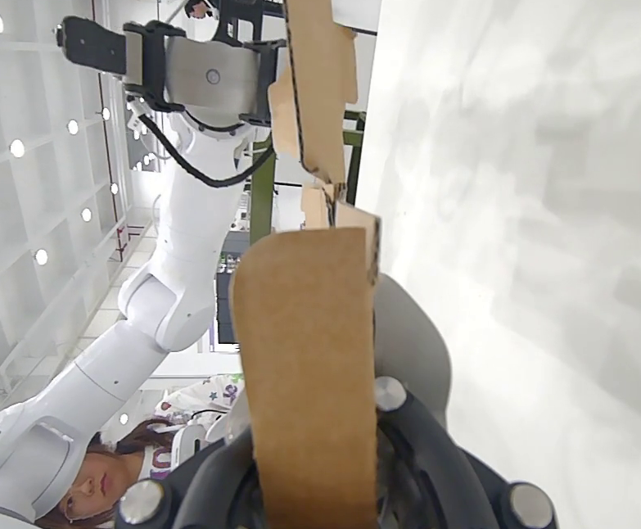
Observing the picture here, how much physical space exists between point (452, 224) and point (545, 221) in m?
0.122

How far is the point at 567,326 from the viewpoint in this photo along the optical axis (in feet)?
0.703

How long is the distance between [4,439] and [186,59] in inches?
19.57

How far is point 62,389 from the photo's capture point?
1.649ft

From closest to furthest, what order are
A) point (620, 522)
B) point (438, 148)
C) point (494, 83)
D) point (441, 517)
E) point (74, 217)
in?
point (441, 517)
point (620, 522)
point (494, 83)
point (438, 148)
point (74, 217)

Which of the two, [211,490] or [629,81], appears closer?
[211,490]

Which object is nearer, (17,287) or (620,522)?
(620,522)

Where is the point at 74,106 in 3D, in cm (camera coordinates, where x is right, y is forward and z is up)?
(-353.2, 590.3, 227.2)

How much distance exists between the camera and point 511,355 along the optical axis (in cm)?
26.7

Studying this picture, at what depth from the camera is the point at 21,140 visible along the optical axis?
16.465 ft

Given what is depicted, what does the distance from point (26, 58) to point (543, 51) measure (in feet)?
21.322

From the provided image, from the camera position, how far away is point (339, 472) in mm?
75

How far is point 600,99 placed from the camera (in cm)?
19.5

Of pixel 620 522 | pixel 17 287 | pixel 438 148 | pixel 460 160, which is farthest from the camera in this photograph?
pixel 17 287

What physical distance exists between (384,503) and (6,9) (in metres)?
6.506

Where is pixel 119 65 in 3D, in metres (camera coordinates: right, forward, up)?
(-0.107, 0.218, 0.106)

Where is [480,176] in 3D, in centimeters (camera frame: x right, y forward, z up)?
(12.9, 31.0, 7.3)

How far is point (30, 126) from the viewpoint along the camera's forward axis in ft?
16.890

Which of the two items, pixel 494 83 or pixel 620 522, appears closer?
pixel 620 522

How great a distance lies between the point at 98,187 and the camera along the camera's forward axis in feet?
21.151

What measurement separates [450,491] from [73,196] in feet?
23.077

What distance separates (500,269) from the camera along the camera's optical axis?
0.927 ft

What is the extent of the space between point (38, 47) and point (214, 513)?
6.640 meters
